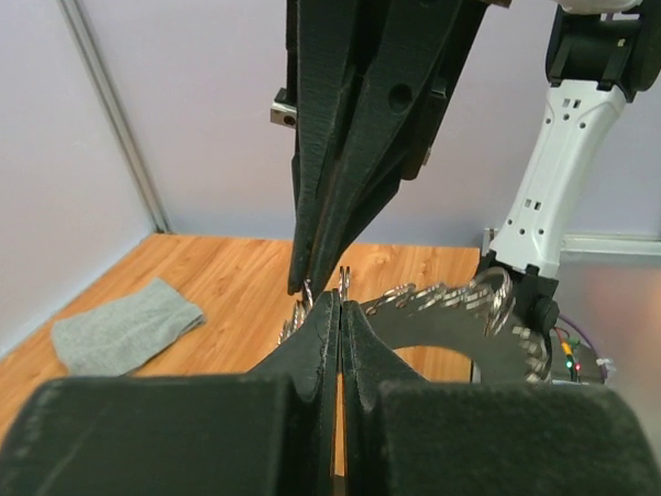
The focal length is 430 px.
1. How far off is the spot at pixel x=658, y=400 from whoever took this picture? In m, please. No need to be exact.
0.46 m
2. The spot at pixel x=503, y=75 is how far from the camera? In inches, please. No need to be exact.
25 in
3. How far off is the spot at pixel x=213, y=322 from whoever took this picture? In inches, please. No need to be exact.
27 in
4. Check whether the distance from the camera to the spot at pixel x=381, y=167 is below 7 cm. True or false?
false
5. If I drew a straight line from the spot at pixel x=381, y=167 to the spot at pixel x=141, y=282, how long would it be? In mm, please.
758 mm
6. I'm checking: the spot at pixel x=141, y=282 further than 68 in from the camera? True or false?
false
